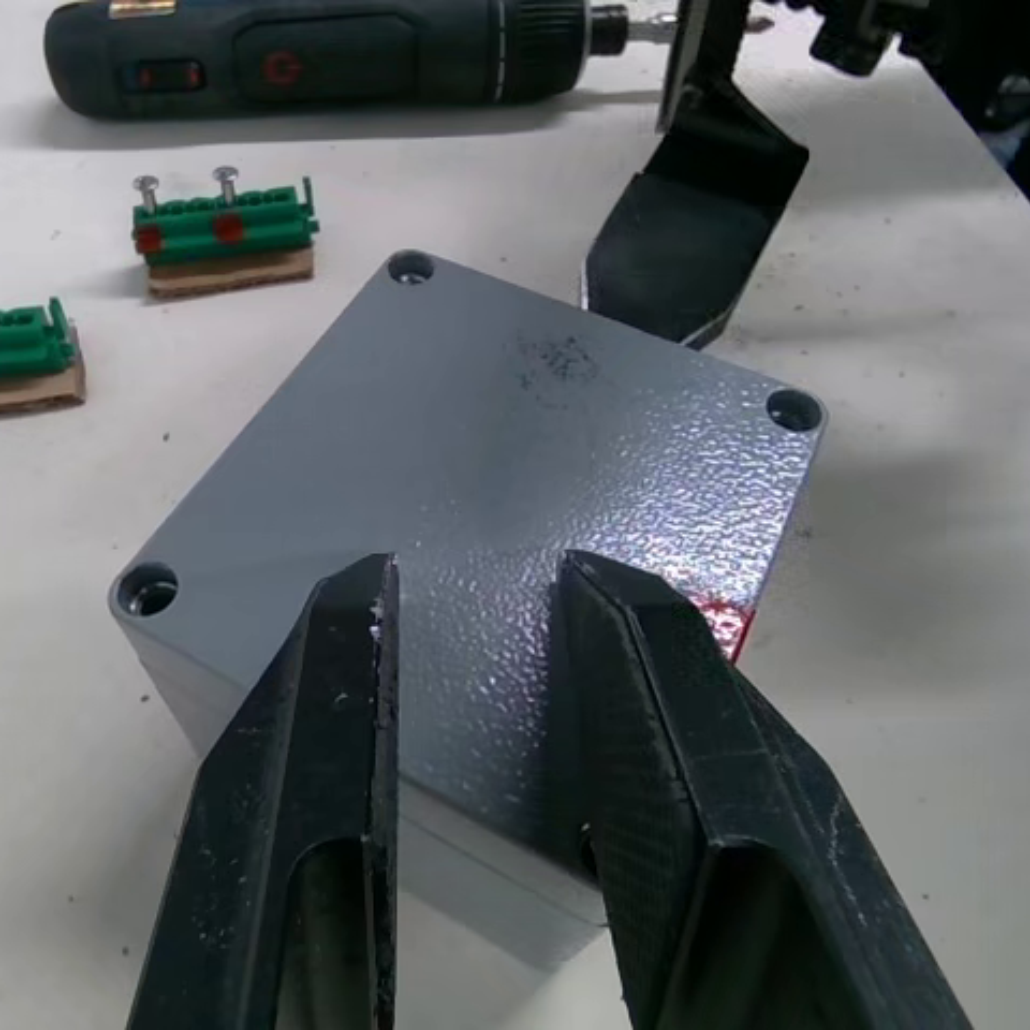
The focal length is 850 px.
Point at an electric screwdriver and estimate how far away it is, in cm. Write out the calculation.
Pixel: (127, 59)
Edges: (48, 59), (584, 59)
Apparent size = 584 − 48 = 536 px
Actual size ≈ 16.7 cm
Distance = focal length × actual size / apparent size = 850 × 16.7 / 536 = 26.5 cm
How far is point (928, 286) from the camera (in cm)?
22.9
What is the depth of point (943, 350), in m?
0.213
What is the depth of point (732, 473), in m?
0.118
